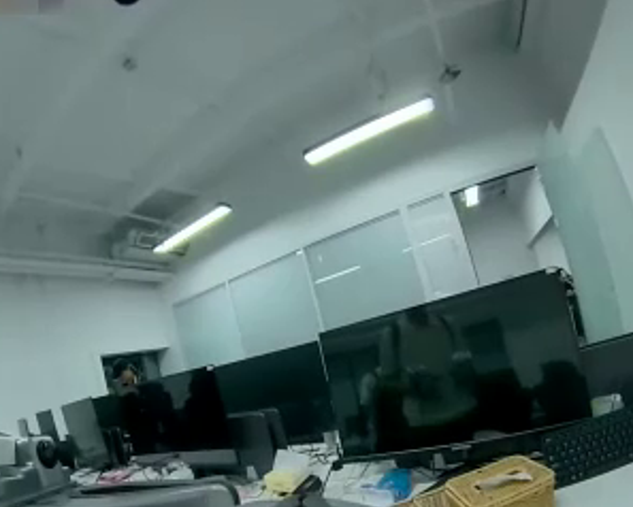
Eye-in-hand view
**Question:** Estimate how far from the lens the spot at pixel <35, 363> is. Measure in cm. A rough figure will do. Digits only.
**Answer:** 274

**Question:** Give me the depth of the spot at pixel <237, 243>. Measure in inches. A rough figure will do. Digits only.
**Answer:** 161

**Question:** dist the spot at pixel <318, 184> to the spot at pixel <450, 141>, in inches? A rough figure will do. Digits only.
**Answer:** 58

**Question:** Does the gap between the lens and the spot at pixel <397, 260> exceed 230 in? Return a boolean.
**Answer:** false

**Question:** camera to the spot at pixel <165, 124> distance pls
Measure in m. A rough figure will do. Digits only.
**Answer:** 2.95

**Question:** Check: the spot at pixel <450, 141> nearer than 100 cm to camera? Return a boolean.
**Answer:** false

